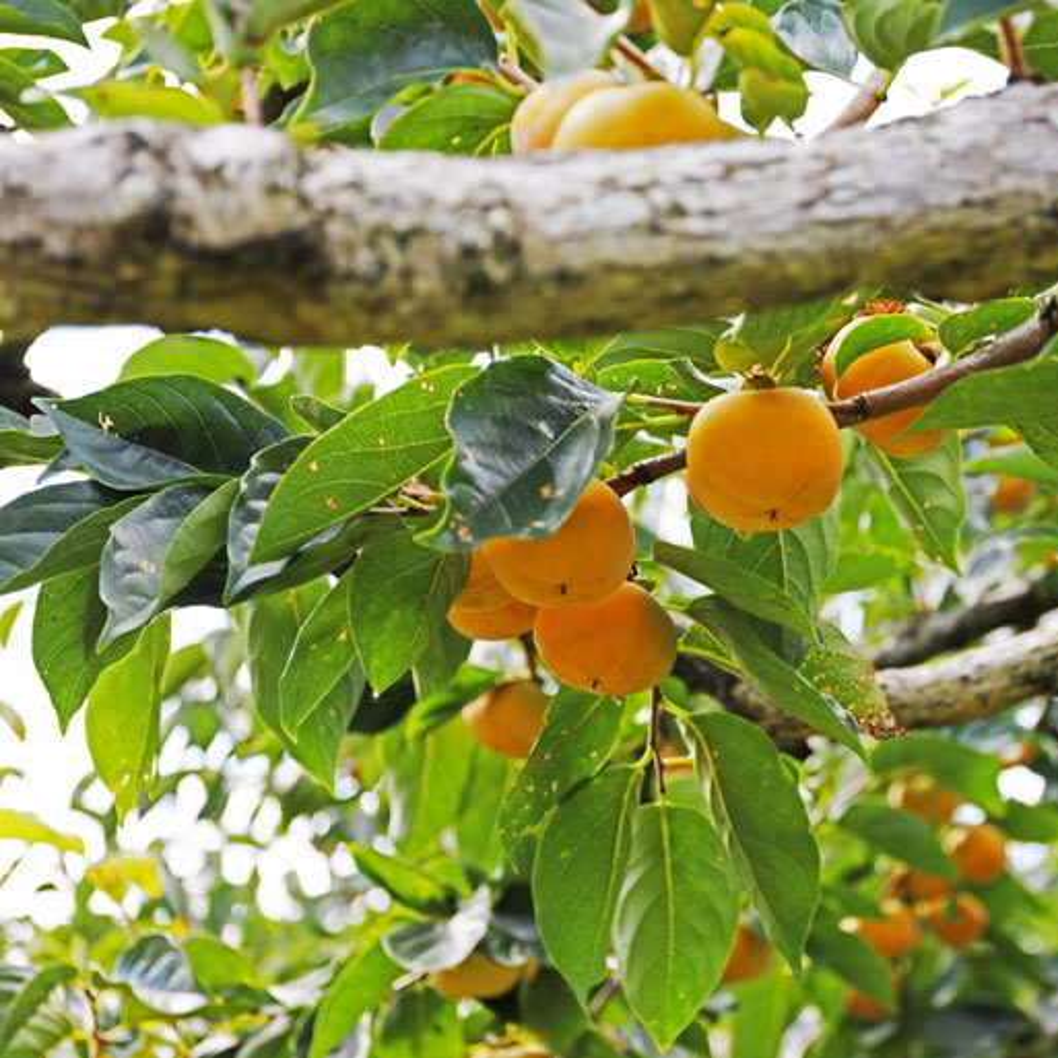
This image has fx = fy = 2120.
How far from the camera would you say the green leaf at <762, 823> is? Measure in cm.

around 91.8 cm

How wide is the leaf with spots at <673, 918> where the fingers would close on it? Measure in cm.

around 5.3 cm

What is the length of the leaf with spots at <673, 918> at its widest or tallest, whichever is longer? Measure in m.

around 0.108 m

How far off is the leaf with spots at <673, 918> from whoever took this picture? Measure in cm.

around 94.1 cm

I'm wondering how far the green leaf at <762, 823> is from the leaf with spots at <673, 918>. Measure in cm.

around 6.5 cm

